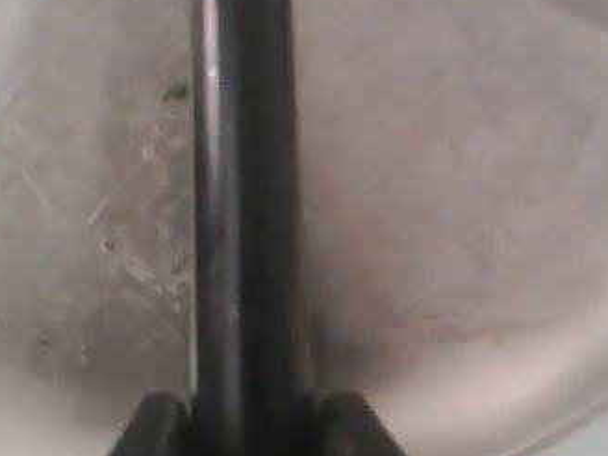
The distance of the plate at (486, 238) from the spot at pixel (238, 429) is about 3 inches.
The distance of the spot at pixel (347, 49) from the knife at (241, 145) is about 2 inches.
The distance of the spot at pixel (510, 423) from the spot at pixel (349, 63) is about 3 inches.
